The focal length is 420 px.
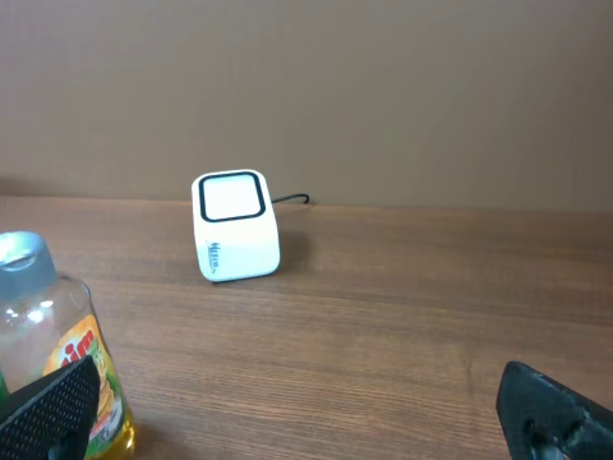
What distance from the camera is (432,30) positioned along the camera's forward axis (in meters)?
0.503

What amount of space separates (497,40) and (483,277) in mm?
286

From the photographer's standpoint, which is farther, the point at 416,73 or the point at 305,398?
the point at 416,73

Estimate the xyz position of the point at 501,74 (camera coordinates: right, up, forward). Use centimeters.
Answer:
(24.2, 19.3, 51.4)

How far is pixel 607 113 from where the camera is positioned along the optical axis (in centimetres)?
51.5

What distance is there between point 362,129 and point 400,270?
21.5 centimetres

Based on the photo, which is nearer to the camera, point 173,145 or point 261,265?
point 261,265

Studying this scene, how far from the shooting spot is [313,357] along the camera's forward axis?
351 mm

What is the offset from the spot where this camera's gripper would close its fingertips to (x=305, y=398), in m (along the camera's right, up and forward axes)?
(0.002, -0.092, 0.218)

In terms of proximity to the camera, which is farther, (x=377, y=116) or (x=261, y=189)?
(x=377, y=116)

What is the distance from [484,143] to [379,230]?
0.601ft

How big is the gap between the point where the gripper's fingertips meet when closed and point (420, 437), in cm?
22.9

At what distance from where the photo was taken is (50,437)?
0.077 meters

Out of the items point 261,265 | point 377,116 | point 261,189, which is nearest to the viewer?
point 261,265

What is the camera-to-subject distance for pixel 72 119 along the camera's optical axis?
641 millimetres

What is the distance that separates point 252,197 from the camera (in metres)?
0.479

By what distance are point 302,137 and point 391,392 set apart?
0.385 meters

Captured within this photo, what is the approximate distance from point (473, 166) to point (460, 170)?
0.017 meters

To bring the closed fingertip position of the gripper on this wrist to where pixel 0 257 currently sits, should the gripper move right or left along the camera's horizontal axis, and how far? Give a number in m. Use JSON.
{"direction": "left", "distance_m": 0.146}

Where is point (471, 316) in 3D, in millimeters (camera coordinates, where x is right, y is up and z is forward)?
(156, -81, 393)

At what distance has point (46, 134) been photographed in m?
0.661

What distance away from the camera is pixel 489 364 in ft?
1.106

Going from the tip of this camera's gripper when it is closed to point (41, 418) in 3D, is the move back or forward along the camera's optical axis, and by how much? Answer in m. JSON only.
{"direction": "back", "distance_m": 0.021}

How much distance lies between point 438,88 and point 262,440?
0.457m

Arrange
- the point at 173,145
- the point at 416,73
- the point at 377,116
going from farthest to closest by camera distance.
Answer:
the point at 173,145
the point at 377,116
the point at 416,73

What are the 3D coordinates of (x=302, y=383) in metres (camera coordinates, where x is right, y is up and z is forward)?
(-0.003, -0.121, 0.326)

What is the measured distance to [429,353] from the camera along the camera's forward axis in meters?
0.352
